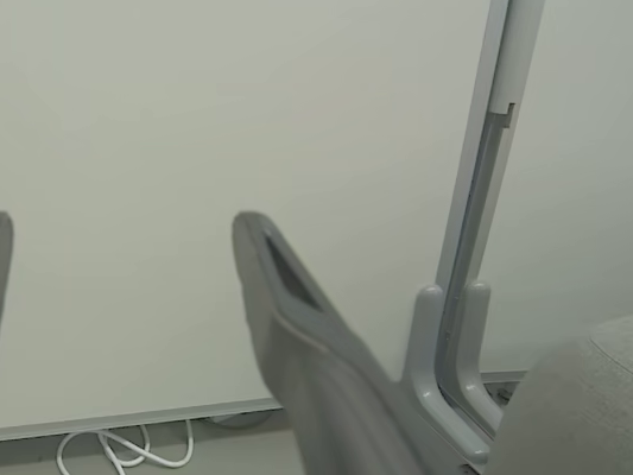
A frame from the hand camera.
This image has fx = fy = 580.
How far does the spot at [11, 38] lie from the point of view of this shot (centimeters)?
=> 53.7
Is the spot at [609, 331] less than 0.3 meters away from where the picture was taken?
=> No.
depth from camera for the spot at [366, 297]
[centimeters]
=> 88.0
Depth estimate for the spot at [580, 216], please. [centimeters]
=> 99.3
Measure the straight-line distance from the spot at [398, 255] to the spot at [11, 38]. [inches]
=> 23.0
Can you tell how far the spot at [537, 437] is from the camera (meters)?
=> 0.648
